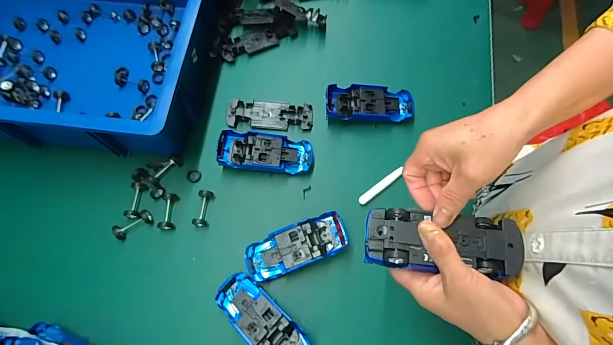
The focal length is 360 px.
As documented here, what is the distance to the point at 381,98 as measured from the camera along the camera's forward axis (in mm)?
529

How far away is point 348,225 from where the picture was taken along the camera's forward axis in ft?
1.611

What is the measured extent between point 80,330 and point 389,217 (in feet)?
1.350

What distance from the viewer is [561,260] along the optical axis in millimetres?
259

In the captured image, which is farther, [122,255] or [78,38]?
[78,38]

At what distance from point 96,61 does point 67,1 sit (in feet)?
0.525

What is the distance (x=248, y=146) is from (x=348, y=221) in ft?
0.574

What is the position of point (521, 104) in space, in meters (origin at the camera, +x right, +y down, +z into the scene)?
(0.167, -0.053, 0.273)

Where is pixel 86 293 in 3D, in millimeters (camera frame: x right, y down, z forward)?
(-287, 157, 476)

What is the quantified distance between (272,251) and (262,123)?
0.197m

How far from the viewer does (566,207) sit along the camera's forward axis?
10.61 inches

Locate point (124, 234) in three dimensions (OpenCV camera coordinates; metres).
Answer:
(-0.247, 0.085, 0.495)

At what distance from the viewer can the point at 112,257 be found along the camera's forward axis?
1.613 ft

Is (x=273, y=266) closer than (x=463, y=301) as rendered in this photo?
No

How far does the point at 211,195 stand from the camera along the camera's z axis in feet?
1.660

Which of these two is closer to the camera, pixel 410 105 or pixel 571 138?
pixel 571 138

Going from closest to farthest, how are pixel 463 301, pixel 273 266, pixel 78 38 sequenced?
pixel 463 301
pixel 273 266
pixel 78 38

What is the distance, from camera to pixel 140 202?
0.509 m

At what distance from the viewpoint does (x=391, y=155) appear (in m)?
0.531

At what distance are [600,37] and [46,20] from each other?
801mm

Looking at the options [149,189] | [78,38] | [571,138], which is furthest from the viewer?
[78,38]

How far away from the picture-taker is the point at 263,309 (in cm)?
43.1

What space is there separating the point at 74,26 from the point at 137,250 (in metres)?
0.426
